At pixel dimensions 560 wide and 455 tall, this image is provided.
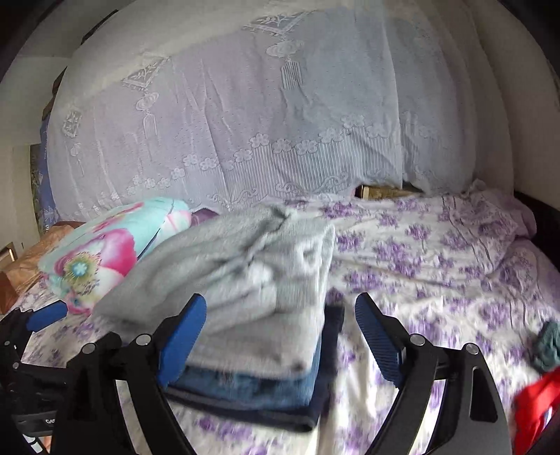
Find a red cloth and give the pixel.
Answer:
[536, 403]

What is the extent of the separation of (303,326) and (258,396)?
0.07 m

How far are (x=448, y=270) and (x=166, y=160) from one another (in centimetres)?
75.9

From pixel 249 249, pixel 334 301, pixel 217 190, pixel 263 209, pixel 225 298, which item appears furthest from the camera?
pixel 217 190

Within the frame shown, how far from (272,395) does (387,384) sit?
13.1cm

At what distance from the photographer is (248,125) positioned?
480 millimetres

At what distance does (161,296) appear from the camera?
17.5cm

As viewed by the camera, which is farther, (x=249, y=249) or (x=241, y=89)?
(x=241, y=89)

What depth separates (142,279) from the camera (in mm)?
202

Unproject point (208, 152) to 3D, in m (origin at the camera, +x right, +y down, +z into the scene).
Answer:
(-0.201, -0.239, 0.536)

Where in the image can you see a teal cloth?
[548,345]

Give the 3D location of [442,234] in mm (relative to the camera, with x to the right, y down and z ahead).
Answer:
(341, -10, 364)

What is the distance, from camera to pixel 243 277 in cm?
15.1

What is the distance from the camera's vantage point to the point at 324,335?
0.672 ft

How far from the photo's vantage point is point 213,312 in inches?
5.64

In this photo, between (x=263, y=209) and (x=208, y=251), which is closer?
(x=208, y=251)

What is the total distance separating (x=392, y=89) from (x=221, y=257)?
494 mm

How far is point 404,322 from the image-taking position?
0.825 feet

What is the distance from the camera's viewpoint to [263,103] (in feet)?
1.47

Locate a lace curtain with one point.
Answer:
(266, 116)
